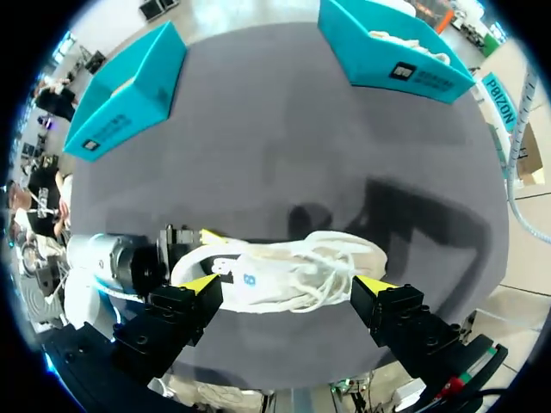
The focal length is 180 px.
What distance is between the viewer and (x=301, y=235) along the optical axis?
28.3 cm

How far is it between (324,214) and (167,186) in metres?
0.293

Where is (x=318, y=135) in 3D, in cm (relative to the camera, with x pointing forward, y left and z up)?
(29.4, -5.5, 13.3)

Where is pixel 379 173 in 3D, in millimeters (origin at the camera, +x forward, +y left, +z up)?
(289, -163, 68)

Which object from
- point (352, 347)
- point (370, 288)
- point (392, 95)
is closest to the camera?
point (370, 288)

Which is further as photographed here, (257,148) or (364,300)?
(257,148)

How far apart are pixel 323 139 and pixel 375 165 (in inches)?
4.12

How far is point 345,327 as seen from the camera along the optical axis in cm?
27.2

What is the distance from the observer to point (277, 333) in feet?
0.892

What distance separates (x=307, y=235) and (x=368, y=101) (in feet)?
0.980

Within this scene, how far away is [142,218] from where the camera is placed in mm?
287

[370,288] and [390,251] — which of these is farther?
[390,251]

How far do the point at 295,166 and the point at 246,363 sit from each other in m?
0.398

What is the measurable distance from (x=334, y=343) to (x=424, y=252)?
25.1cm

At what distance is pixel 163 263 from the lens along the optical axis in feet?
0.710

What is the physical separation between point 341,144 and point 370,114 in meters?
0.103

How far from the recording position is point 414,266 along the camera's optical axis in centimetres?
27.8

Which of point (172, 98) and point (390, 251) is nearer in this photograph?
point (390, 251)

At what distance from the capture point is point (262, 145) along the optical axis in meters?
0.293

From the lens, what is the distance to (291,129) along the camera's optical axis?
0.968ft

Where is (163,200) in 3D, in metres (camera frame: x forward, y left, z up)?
(0.289, 0.239, 0.021)

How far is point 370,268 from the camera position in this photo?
8.23 inches

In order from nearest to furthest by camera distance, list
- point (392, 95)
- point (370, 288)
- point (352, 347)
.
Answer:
1. point (370, 288)
2. point (352, 347)
3. point (392, 95)
